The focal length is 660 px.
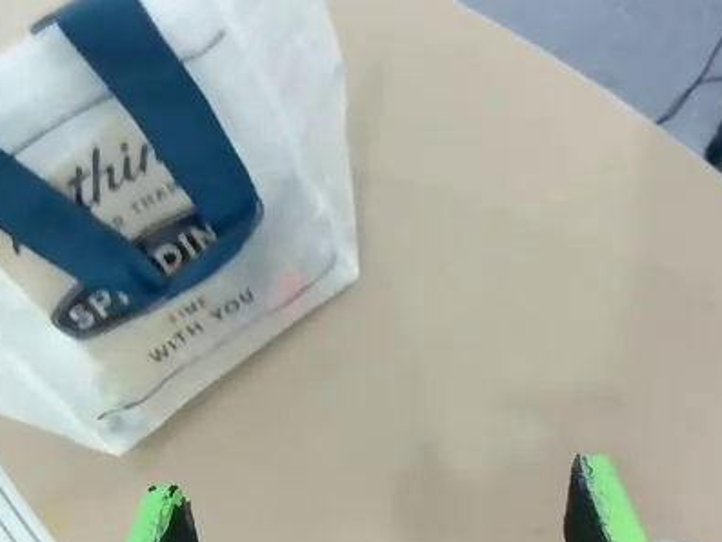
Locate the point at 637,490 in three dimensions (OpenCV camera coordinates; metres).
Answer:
(0.196, 0.147, 0.420)

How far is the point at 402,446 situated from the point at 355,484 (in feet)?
0.147

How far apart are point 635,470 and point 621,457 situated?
1.4cm

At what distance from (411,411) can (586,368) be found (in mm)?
131

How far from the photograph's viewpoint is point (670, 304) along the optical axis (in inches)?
17.95

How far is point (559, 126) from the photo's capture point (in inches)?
20.30

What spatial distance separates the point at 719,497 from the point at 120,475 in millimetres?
469

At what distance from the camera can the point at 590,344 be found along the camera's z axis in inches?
18.17

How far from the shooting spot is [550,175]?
50.6 centimetres

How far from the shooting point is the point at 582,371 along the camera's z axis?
0.457m

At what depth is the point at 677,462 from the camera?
421 mm

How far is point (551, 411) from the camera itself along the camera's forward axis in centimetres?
45.3

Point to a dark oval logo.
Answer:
(93,310)

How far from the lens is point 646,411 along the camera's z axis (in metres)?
0.437

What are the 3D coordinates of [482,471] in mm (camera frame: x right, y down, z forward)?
(88, 141, 452)
